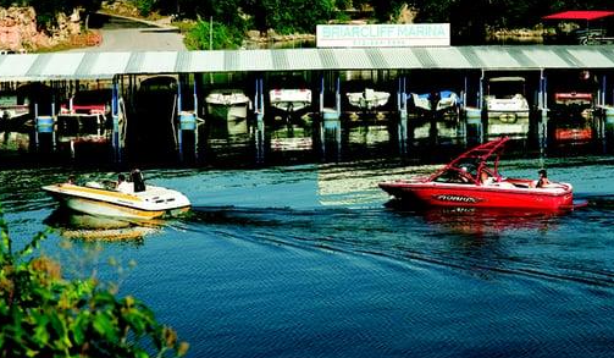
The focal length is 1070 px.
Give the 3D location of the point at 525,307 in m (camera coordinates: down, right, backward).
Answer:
(3.59, 6.12, -29.96)

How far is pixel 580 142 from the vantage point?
67.6m

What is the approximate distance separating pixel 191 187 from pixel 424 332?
24.5 m

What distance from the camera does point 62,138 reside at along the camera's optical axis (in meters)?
73.0

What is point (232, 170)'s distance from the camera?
56.4 meters

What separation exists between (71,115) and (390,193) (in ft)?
134

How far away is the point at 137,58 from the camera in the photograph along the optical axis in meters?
77.5

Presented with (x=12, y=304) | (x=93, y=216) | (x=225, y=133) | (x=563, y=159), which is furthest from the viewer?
(x=225, y=133)

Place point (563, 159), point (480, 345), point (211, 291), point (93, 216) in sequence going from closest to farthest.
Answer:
point (480, 345) < point (211, 291) < point (93, 216) < point (563, 159)

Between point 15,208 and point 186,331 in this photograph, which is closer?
point 186,331

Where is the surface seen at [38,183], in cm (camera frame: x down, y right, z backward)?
(24, -1324, -5271)

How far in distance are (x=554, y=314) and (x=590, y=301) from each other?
1695 millimetres

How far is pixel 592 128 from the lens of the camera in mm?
75315

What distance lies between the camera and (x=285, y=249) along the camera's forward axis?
3699 cm

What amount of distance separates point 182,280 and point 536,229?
13.7 metres

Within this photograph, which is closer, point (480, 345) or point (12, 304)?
point (12, 304)

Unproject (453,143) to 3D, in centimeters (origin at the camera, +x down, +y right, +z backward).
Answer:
(-224, 929, -6772)

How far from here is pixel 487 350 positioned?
2645 cm

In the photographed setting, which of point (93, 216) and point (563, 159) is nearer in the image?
point (93, 216)

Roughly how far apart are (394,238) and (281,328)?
34.1 feet

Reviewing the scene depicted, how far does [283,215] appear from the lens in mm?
42171

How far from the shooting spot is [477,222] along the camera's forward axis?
135 ft

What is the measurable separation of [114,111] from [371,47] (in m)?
19.6
